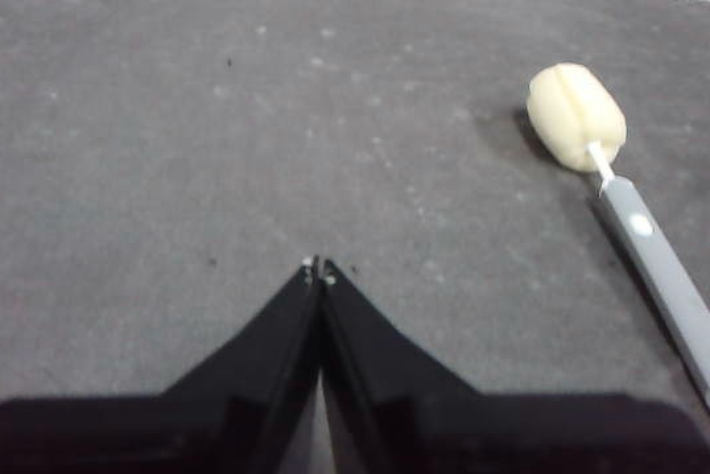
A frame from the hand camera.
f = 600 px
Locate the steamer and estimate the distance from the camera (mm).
not in view
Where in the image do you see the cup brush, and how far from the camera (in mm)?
x=627, y=197, 348 mm
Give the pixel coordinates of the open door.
not in frame
